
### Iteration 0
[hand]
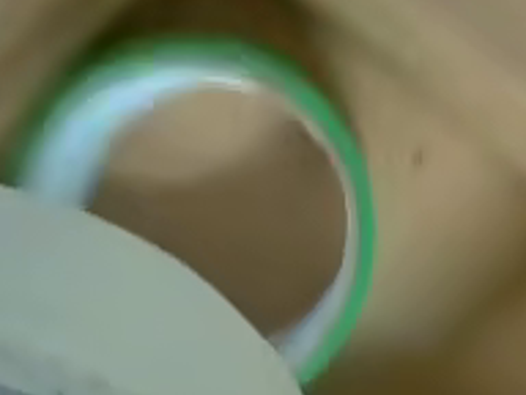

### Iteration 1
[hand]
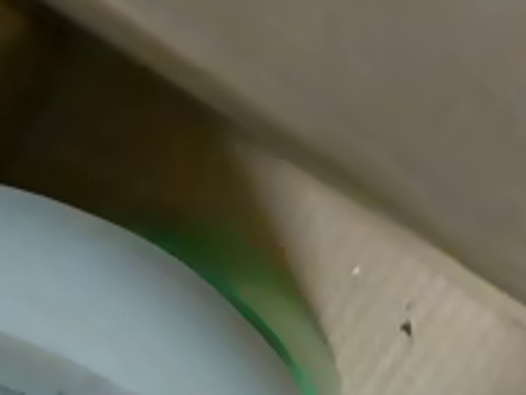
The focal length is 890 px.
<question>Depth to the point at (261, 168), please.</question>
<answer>around 17.2 centimetres</answer>
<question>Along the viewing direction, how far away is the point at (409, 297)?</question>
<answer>around 16.9 centimetres</answer>
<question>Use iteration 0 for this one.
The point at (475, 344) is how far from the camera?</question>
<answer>around 25.5 centimetres</answer>
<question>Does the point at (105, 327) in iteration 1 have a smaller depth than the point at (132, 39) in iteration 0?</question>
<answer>yes</answer>
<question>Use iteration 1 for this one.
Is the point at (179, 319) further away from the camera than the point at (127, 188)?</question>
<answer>no</answer>
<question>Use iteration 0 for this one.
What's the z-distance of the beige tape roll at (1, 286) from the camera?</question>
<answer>around 7.1 centimetres</answer>
